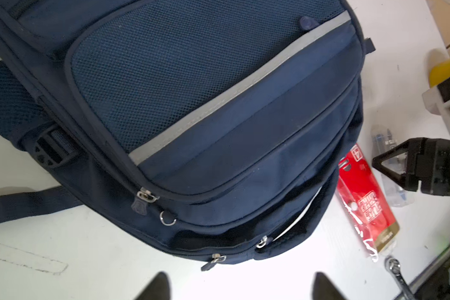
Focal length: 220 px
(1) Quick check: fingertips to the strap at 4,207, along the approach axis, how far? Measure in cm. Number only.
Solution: 10.1
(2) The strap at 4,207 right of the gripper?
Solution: no
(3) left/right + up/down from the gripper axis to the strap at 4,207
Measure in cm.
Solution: 22.5 to the left, 4.0 down
